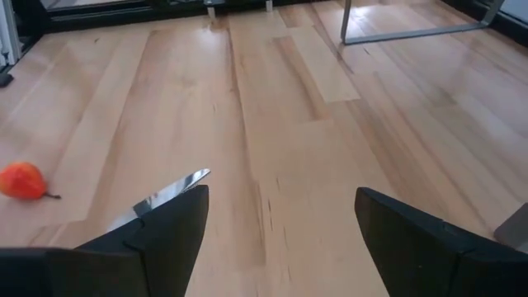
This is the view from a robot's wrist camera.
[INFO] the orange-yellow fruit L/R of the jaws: left
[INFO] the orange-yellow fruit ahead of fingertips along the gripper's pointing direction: 0.104 m
